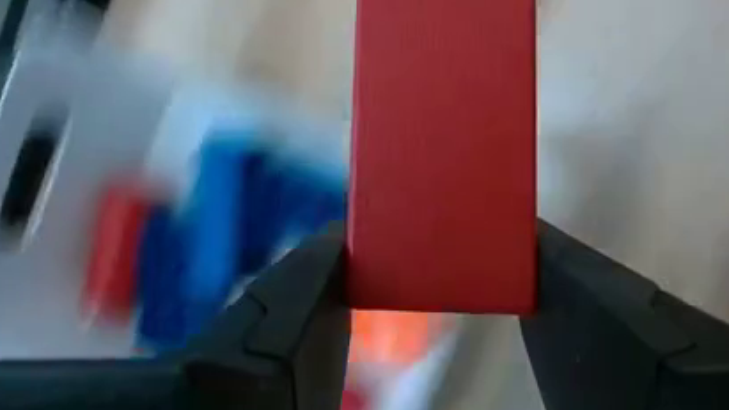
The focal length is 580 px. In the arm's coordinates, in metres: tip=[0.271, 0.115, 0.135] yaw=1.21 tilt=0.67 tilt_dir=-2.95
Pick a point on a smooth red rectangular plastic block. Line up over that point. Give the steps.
Smooth red rectangular plastic block: pixel (444, 126)
Spot straight below the gripper: (429, 247)
Error right in the picture: about 0.011 m
Error up in the picture: about 0.017 m
Picture right, in the arm's axes = (cos(yaw), sin(yaw)) = (cos(1.21), sin(1.21)) = (0.353, 0.936)
Picture up, in the arm's axes = (-sin(yaw), cos(yaw)) = (-0.936, 0.353)
Move = error right * picture right + error up * picture up = 0.011 * (0.353, 0.936) + 0.017 * (-0.936, 0.353) = (-0.012, 0.016) m
Goal = tip + move = (0.271, 0.115) + (-0.012, 0.016) = (0.259, 0.131) m
Length of the move = sqrt((-0.012)^2 + 0.016^2) = 0.02000 m
Already lined up (within 0.02 m)? 0.02000 >= 0.02, so no
